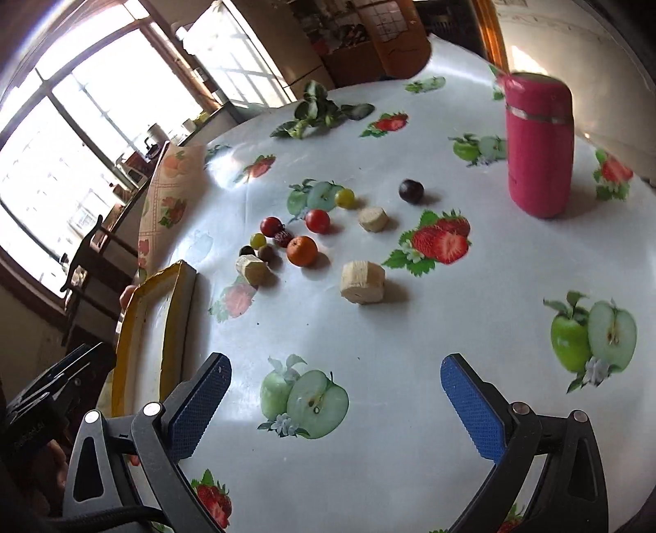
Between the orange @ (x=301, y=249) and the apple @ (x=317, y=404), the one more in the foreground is the apple.
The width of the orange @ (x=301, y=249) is 35 mm.
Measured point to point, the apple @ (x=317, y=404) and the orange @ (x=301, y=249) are 161 mm apart.
